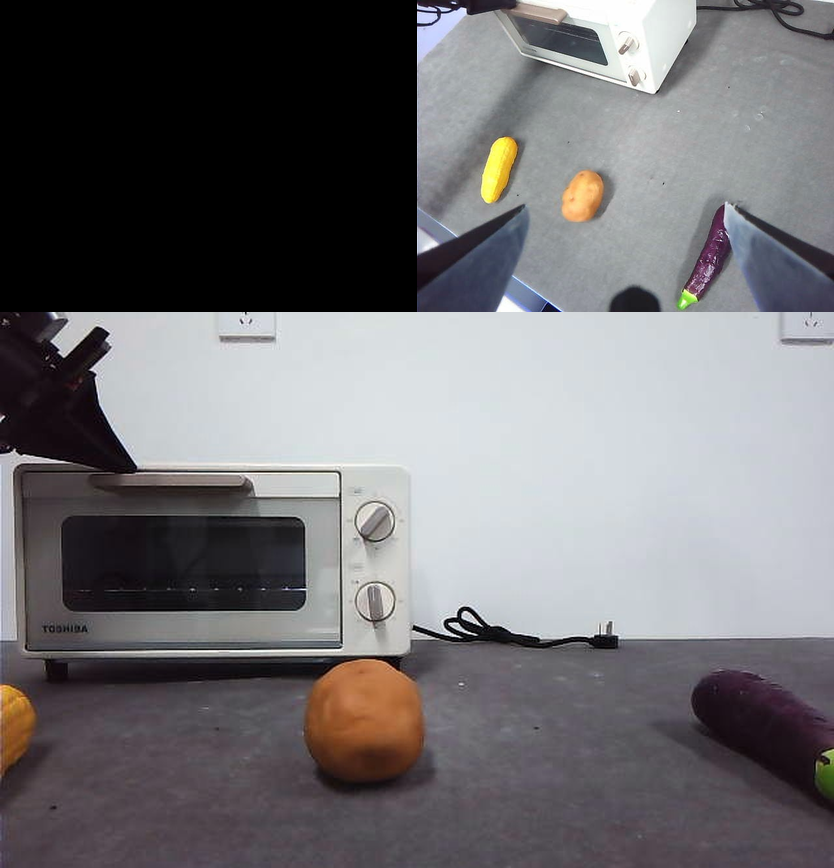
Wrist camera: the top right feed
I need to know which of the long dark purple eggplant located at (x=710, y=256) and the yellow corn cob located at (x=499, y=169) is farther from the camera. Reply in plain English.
Looking at the long dark purple eggplant located at (x=710, y=256) and the yellow corn cob located at (x=499, y=169), the one further back is the yellow corn cob.

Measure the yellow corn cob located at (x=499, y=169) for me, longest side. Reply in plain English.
The overall length of the yellow corn cob located at (x=499, y=169) works out to 135mm.

